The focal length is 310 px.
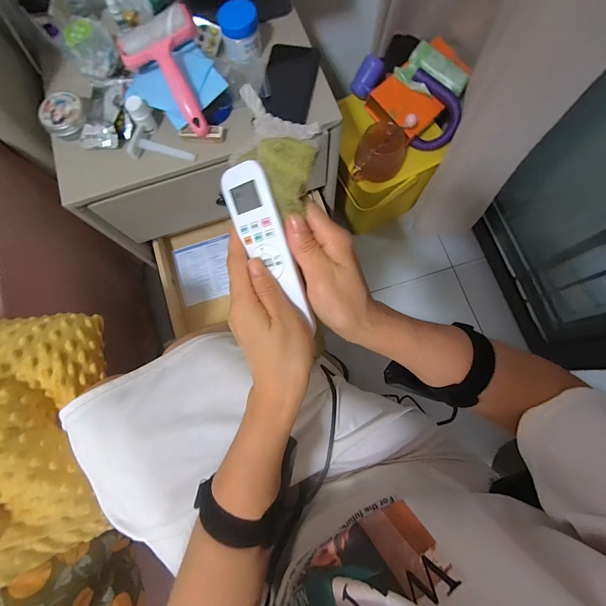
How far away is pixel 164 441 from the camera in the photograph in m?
0.337

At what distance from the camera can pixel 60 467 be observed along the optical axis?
369 millimetres

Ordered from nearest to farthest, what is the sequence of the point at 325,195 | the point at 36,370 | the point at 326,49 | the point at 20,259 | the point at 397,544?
the point at 397,544 < the point at 36,370 < the point at 20,259 < the point at 325,195 < the point at 326,49

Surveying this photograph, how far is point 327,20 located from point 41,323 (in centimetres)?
85.3

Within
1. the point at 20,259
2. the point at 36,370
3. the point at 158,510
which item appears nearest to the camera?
the point at 158,510

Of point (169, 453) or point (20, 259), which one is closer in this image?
point (169, 453)

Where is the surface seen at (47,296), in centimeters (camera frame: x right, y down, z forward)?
(-44.6, -1.1, 54.9)

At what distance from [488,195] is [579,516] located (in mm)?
627

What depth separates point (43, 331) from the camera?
38.4 cm

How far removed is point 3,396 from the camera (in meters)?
0.349

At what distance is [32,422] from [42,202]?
433 millimetres

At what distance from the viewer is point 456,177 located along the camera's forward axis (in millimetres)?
626

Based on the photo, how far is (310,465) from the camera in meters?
0.369

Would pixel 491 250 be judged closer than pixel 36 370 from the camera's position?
No

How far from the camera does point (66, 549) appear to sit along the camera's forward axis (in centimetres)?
38.3

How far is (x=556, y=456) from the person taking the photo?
0.236 metres

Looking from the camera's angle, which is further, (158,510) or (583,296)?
(583,296)

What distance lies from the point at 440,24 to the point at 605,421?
0.739m

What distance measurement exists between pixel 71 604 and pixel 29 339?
324 mm

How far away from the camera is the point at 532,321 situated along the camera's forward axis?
0.779 meters

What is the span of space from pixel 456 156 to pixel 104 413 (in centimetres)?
69.7

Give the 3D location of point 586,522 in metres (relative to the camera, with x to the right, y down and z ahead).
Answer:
(0.177, 0.137, 0.196)

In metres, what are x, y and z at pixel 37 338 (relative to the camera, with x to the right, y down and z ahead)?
(-0.319, 0.043, 0.377)
